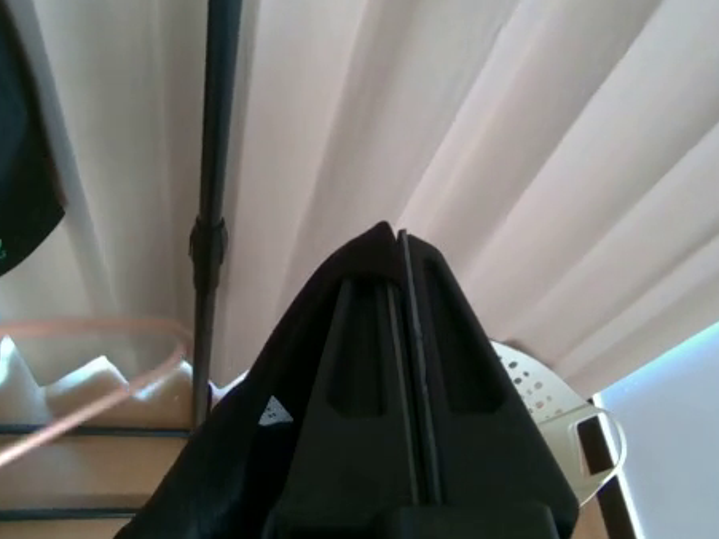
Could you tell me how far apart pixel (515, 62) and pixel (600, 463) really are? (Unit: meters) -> It's about 0.893 meters.
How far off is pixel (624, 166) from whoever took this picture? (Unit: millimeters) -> About 707 millimeters.
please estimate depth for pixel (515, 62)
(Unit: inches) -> Pixel (515, 62) sits about 22.2 inches away.
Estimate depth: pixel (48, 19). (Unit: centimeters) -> I'd estimate 47.9 centimeters.
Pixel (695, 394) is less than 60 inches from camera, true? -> Yes
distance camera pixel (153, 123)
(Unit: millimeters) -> 657 millimeters.
